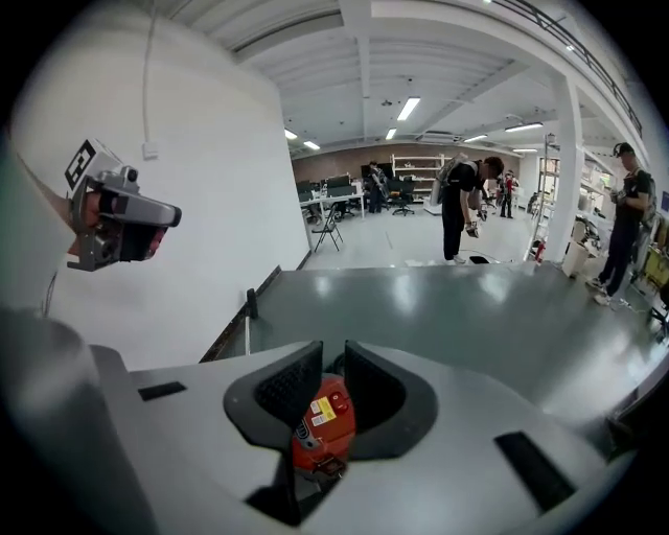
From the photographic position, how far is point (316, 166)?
5.726 meters

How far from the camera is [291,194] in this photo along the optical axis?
7.213 feet

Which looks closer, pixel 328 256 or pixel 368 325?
pixel 368 325

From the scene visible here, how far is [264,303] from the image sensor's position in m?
1.308

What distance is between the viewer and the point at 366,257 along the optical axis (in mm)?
2438

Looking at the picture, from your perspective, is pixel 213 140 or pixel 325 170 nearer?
pixel 213 140

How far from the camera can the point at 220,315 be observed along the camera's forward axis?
0.966 m

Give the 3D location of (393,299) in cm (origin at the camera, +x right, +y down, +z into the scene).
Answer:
(44.5, 26.5, 115.1)

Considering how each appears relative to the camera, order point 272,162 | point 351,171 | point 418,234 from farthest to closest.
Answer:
point 351,171, point 418,234, point 272,162

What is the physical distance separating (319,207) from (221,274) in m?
4.403

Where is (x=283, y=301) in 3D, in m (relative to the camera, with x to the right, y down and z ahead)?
(-0.444, 0.317, 1.303)

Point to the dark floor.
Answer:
[439, 303]

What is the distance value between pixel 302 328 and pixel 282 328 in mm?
149

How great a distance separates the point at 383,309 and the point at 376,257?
1413mm

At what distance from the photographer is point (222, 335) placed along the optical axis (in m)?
0.943

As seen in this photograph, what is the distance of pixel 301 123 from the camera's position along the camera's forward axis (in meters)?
3.231

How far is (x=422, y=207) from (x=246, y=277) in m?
6.230

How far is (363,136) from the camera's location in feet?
15.350
